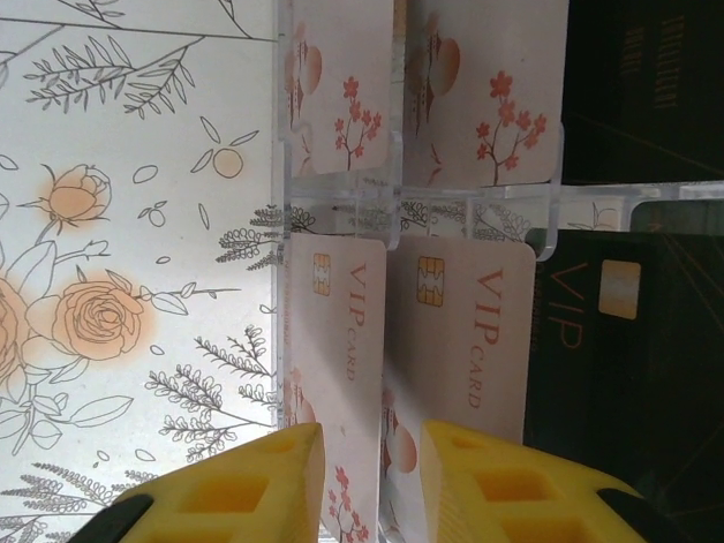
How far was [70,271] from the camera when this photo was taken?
142 mm

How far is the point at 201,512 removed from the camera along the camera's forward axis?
6.5cm

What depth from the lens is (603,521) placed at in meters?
0.056

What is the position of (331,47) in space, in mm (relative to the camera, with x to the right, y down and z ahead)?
(-8, -56, 112)

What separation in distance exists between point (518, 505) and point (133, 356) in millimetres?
130

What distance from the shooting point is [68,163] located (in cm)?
13.8

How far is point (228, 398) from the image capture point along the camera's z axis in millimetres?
153

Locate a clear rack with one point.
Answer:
(341,206)

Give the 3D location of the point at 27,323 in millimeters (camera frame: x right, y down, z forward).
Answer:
(-106, 16, 142)

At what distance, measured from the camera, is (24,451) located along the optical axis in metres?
0.147

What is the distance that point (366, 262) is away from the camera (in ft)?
0.332

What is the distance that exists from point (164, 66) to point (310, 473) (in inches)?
4.98

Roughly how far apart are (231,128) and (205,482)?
108mm

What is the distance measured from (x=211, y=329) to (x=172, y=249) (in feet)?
0.094

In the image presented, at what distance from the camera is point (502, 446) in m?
0.076
